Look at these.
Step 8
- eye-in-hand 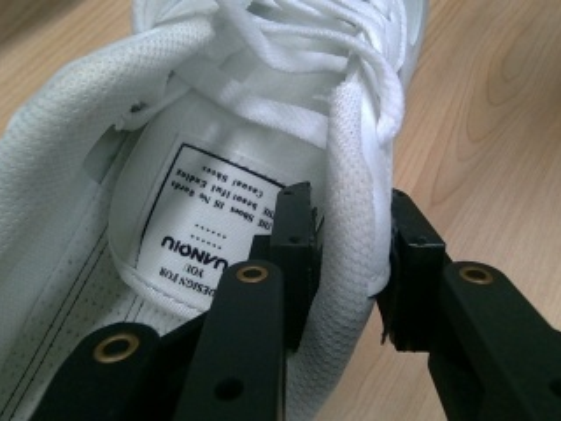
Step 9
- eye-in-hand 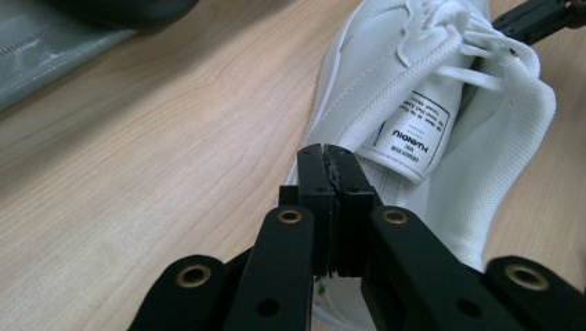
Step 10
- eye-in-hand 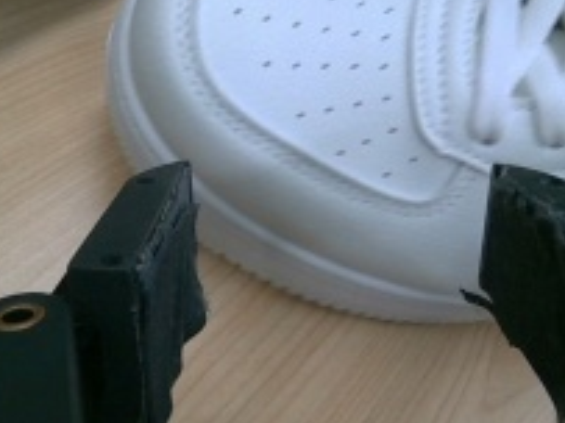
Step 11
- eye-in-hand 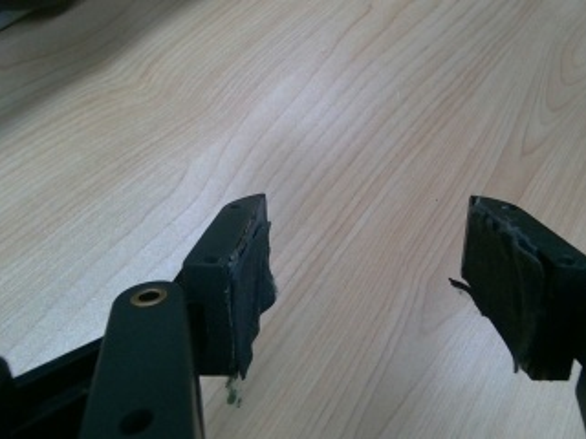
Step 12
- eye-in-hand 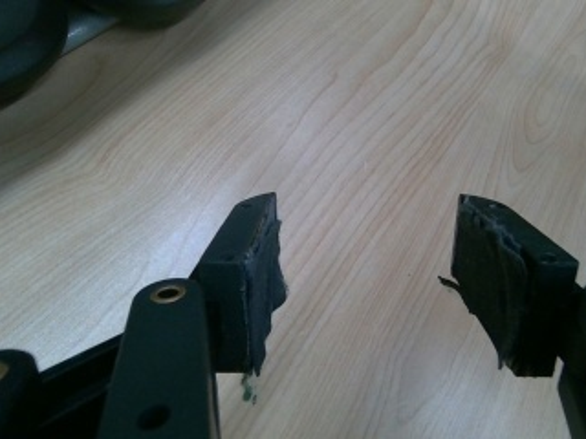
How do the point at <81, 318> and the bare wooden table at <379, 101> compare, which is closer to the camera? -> That would be the point at <81, 318>.
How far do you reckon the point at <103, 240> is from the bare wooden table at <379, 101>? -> The distance is about 6.8 inches.
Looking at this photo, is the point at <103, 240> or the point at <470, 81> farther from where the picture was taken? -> The farther one is the point at <470, 81>.
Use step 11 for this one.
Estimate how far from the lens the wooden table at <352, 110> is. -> Approximately 8.3 inches.
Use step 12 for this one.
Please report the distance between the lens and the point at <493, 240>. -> About 3.3 inches from the camera.
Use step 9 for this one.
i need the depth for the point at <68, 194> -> Close to 6.1 inches.
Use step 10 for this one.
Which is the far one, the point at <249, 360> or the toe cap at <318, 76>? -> That would be the point at <249, 360>.
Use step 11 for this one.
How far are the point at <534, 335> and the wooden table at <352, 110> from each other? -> They're about 6.4 inches apart.
